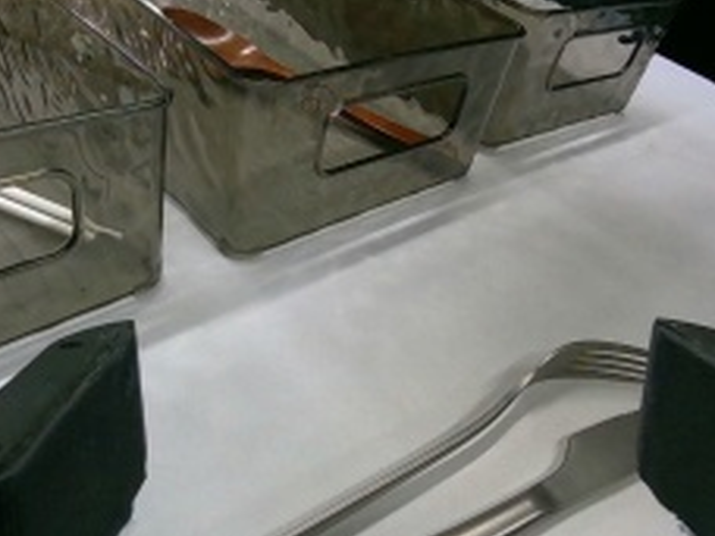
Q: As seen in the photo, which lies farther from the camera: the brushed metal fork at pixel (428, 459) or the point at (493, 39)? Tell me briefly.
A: Looks like the point at (493, 39).
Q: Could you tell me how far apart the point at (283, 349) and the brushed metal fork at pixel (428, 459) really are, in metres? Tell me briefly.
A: Approximately 0.064 m.
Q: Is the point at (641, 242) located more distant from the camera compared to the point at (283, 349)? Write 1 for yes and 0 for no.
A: 1
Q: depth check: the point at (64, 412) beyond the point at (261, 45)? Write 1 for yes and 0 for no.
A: 0
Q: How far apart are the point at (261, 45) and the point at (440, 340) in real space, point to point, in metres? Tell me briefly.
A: It's about 0.250 m.
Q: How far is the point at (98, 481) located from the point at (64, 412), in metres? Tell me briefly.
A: That's roughly 0.013 m.
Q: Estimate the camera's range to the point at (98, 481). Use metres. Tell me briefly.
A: About 0.082 m.
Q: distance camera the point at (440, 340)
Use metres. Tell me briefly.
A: Estimated at 0.261 m.
